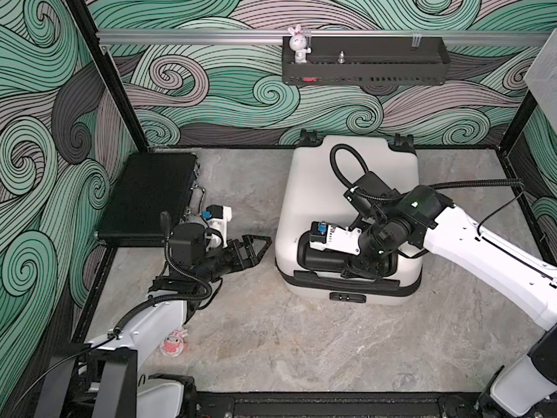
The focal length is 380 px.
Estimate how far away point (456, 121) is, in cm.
120.9
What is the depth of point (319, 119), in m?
1.200
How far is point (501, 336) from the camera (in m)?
0.852
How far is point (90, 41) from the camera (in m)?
0.963
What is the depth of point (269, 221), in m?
1.049
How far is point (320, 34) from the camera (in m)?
0.971
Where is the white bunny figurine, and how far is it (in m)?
(297, 42), 0.896 m
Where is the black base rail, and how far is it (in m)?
(244, 413), 0.762 m
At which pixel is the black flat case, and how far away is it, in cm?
(150, 200), 106.7 cm
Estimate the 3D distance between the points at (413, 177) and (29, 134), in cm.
83.0
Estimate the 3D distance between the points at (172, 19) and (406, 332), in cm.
94.0
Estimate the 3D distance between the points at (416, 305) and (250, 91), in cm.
74.1
